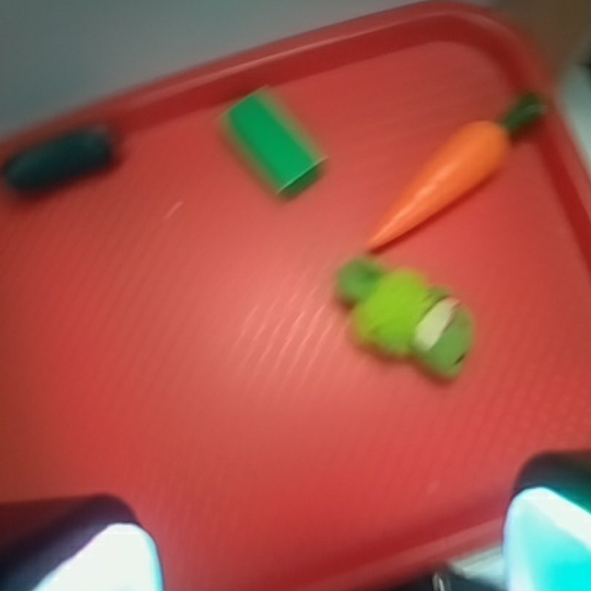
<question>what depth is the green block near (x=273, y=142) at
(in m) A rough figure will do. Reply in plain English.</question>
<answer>In camera coordinates, the green block near (x=273, y=142) has a depth of 0.27 m.</answer>
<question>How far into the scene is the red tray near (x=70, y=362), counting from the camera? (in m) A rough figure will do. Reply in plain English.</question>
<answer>From the lens, the red tray near (x=70, y=362) is about 0.27 m away.</answer>
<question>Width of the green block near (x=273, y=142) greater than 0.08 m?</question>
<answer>nope</answer>
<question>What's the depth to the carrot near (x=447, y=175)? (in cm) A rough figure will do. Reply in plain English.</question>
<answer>In camera coordinates, the carrot near (x=447, y=175) has a depth of 26 cm.</answer>
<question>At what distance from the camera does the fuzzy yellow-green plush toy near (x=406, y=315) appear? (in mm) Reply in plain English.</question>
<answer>The range from the camera to the fuzzy yellow-green plush toy near (x=406, y=315) is 243 mm.</answer>
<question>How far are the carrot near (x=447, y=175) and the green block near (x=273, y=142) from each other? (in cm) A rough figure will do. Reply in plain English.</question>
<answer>The real-world distance between the carrot near (x=447, y=175) and the green block near (x=273, y=142) is approximately 10 cm.</answer>
